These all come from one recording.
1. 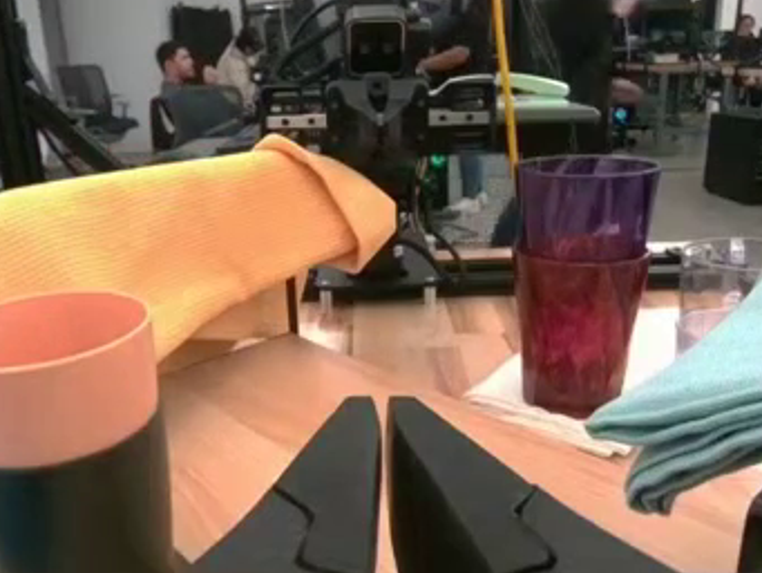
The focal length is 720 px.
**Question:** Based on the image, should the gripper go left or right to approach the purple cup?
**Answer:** Right

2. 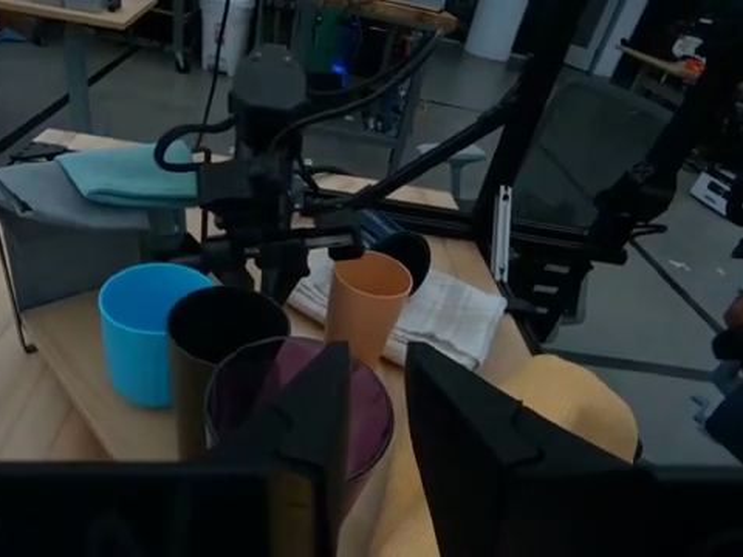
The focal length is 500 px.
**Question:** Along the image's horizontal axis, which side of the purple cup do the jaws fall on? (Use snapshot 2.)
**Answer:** Right

